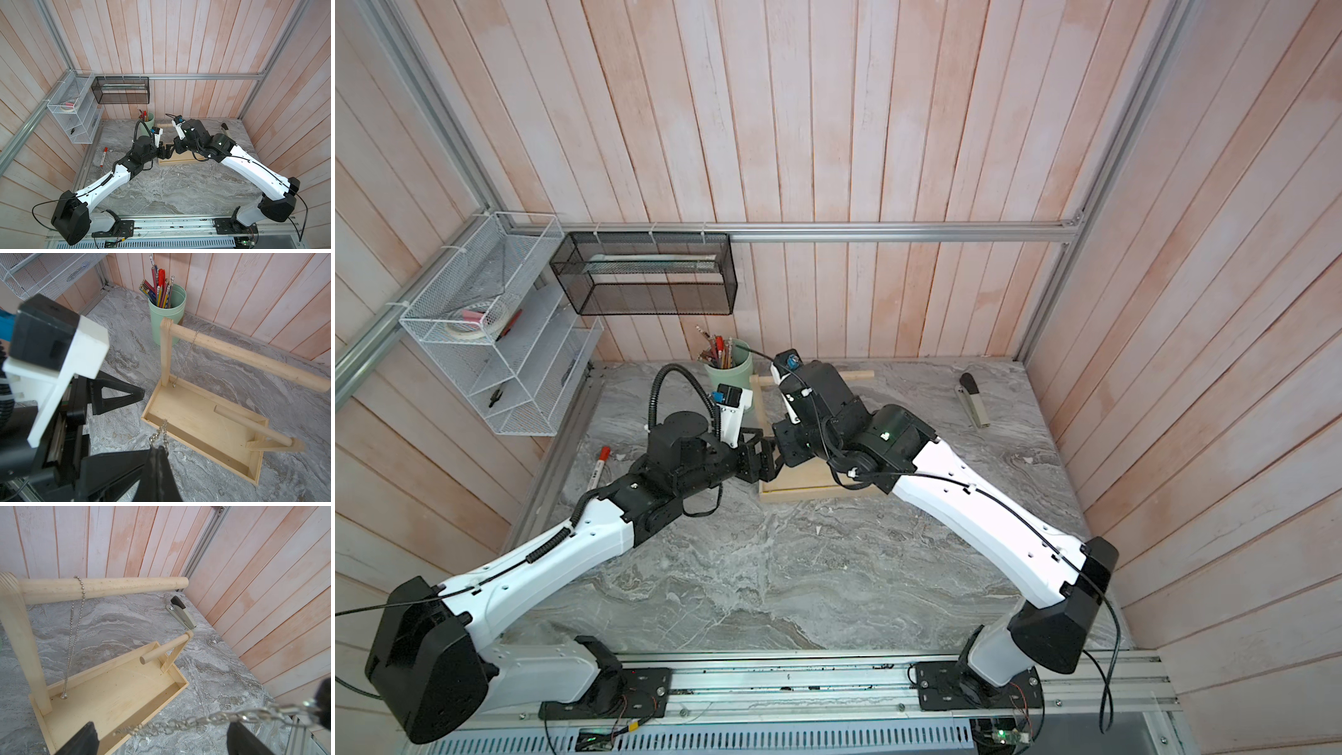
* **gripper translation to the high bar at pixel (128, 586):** left: 3.8 centimetres / up: 6.4 centimetres / forward: 11.5 centimetres
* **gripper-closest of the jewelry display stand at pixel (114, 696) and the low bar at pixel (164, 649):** the low bar
